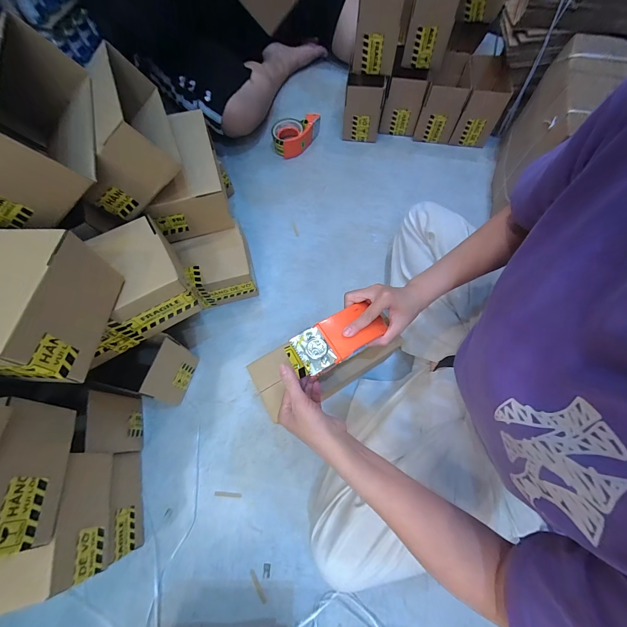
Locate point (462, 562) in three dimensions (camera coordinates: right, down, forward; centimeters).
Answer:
(14.1, 23.6, 27.1)

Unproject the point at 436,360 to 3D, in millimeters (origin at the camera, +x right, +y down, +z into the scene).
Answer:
(230, 88, 539)

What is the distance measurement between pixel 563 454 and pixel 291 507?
0.471 metres

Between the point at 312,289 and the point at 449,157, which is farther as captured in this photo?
the point at 449,157

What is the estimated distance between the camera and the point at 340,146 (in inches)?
34.87

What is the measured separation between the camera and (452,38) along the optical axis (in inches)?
31.61

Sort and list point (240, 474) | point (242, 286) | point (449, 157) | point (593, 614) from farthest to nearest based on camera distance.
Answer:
point (449, 157) → point (242, 286) → point (240, 474) → point (593, 614)

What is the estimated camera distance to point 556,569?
0.652 ft

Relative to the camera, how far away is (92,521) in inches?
15.85

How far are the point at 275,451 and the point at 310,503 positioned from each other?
111 millimetres

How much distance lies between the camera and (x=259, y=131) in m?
0.894

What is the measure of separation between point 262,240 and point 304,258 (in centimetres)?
12.6

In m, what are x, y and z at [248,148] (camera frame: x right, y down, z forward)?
(-0.201, -0.511, 0.889)

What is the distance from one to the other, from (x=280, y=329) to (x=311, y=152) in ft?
1.872

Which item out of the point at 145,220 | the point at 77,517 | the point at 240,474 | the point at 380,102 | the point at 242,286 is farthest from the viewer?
the point at 380,102

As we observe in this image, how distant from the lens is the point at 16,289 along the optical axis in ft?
0.995

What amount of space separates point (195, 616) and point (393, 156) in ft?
3.757

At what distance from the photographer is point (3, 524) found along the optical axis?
295mm

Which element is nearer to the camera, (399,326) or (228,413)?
(399,326)

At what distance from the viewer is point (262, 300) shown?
684 millimetres

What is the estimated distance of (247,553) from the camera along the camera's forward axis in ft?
1.652

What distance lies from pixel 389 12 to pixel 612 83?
1.699 ft

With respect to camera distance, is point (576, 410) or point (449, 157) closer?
point (576, 410)
